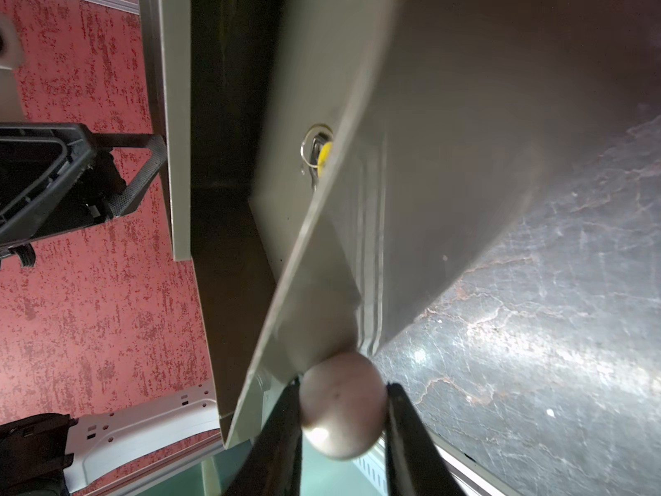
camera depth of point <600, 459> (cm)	18
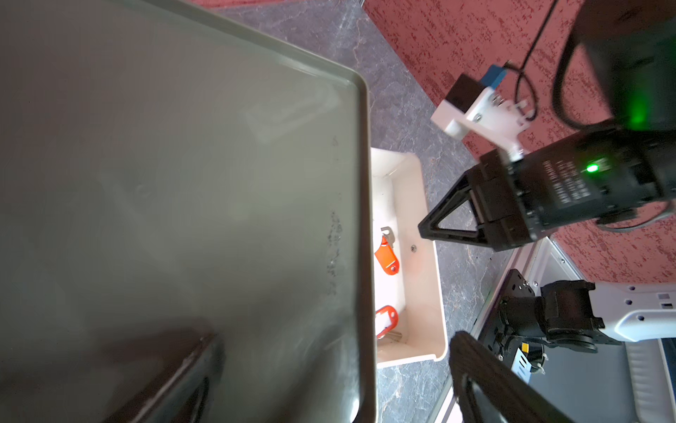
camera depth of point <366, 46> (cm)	58
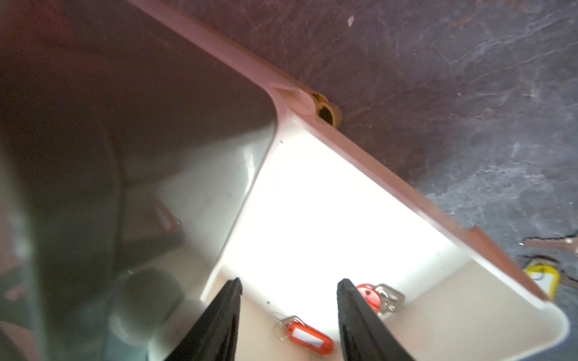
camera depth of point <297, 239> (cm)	18
